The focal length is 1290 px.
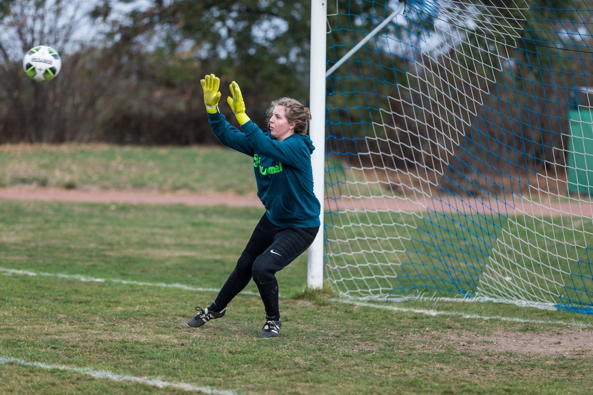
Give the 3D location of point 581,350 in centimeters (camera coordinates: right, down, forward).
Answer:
(198, 106, 897)

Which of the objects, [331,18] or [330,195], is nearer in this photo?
[331,18]

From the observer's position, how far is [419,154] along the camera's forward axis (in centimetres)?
2400

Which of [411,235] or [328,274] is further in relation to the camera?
[411,235]

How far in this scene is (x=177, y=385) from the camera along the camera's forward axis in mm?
7043

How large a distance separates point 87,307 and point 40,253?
19.0 ft

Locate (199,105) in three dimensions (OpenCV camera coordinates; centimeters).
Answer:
(-402, -383, 5356)

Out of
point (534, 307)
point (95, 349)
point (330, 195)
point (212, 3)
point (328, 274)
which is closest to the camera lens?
point (95, 349)

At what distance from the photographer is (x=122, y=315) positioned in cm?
1045

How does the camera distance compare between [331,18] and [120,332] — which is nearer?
[120,332]

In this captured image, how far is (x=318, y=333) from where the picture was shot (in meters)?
9.73

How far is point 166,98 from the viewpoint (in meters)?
53.1

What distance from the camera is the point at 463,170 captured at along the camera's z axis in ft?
60.9

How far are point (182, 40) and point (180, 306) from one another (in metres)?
35.2

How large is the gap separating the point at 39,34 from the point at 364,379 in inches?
1523

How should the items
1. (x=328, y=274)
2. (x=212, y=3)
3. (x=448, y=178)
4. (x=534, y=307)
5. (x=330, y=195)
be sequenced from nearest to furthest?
1. (x=534, y=307)
2. (x=328, y=274)
3. (x=448, y=178)
4. (x=330, y=195)
5. (x=212, y=3)

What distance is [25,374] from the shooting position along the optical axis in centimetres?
731

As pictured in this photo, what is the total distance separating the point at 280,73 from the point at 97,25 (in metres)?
6.92

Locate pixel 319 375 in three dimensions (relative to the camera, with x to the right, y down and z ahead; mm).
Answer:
(134, 1045, 7559)

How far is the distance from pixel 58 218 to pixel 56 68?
1068 cm

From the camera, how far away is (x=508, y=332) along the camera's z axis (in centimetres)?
999

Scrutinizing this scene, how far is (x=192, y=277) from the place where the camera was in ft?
47.4

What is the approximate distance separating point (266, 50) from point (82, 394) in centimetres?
4000
